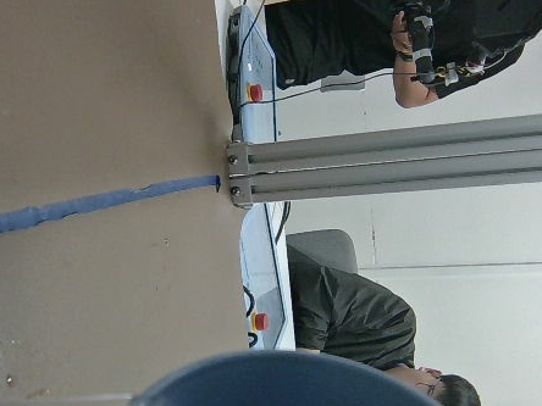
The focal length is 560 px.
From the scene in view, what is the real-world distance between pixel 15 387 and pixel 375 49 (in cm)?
144.1

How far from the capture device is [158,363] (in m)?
0.412

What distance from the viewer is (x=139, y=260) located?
15.60 inches

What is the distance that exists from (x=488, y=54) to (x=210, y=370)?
1163 mm

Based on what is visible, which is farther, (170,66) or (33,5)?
(170,66)

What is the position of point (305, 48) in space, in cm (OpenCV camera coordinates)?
(9.0, -40.9, 152.4)

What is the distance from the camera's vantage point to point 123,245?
37.6 cm

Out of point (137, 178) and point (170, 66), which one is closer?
point (137, 178)

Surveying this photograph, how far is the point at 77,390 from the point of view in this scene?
0.309m

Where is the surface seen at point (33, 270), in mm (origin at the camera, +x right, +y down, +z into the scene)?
(-122, 34, 282)

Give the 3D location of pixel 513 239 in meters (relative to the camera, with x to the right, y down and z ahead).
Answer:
(0.985, 0.152, 2.378)

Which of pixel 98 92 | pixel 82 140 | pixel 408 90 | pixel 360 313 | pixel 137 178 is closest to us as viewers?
pixel 82 140

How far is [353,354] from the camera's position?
4.746 ft

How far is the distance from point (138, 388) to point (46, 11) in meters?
0.248

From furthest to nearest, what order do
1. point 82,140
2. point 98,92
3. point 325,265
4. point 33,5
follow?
point 325,265 → point 98,92 → point 82,140 → point 33,5

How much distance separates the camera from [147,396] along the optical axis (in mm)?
162

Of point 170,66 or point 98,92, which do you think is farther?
point 170,66

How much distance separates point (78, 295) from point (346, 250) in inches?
52.68

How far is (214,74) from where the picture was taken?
587 millimetres

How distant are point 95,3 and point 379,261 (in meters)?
2.248

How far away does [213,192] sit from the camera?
55.7 cm

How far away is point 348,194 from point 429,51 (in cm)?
81.4

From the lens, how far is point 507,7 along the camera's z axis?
111.1 centimetres
